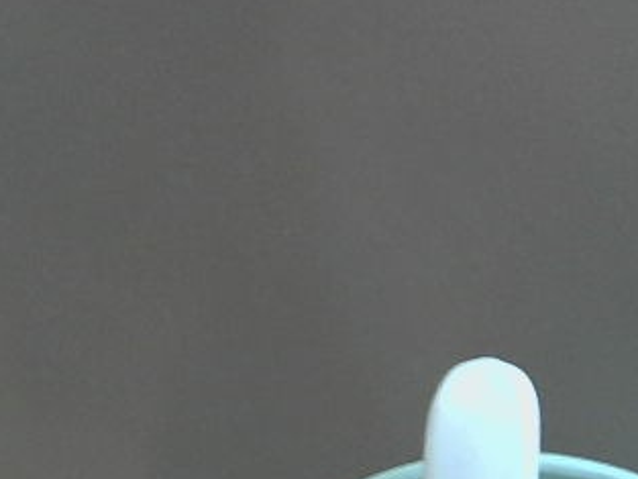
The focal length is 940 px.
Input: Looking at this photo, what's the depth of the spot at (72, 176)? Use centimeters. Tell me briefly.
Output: It's 26 cm away.
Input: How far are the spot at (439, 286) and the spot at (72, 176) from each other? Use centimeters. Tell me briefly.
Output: I get 10 cm.
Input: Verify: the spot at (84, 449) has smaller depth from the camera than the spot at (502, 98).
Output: no
